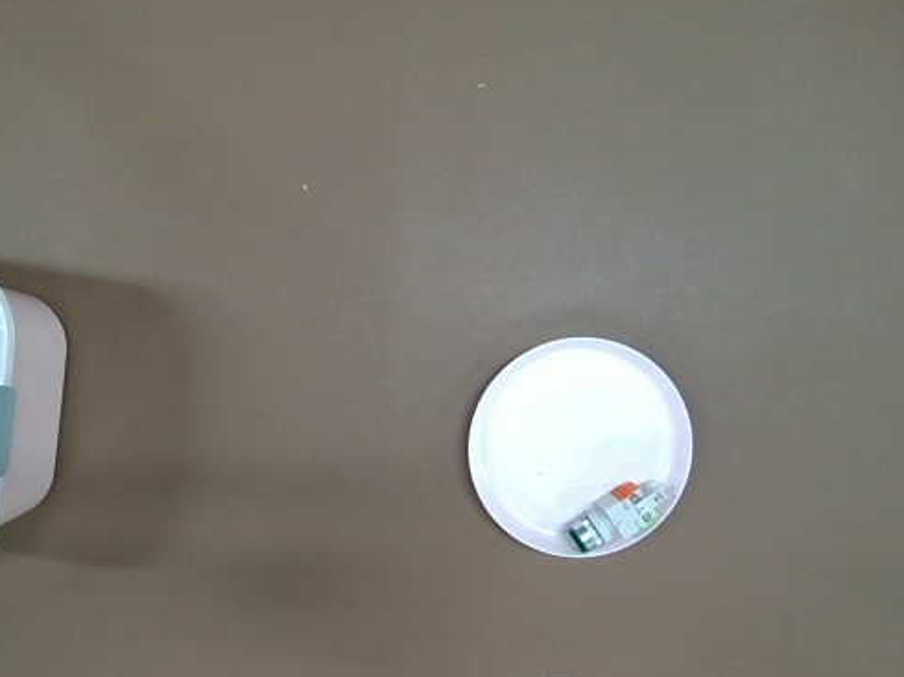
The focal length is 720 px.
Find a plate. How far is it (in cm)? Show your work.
Pixel: (582, 415)
Edges: (469, 448), (692, 448)
Size in the image = 692 - 469 = 223 px
Actual size ~ 18.9 cm
Depth = focal length * actual size / size in the image = 720 * 18.9 / 223 = 61.0 cm
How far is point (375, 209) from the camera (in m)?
0.61
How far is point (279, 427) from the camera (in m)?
0.63
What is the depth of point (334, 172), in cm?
60.7
